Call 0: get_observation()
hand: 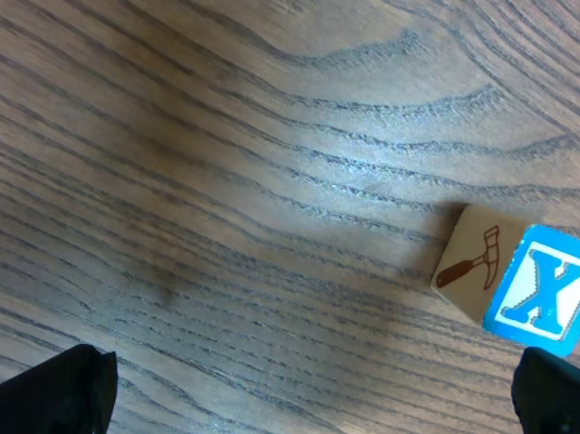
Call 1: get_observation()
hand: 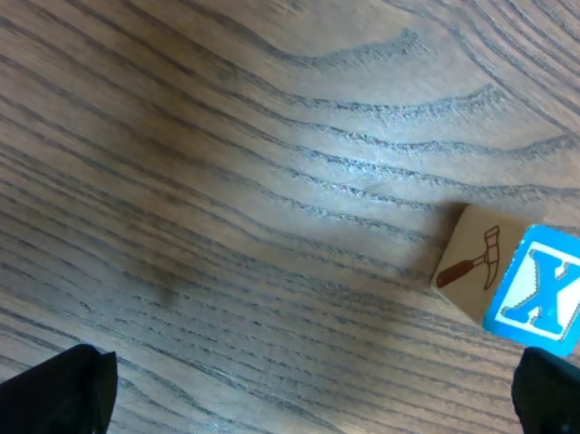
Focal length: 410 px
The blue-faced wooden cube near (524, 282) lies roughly 0.063 metres from the fingertips.
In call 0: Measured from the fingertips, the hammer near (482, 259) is 0.061 metres away.
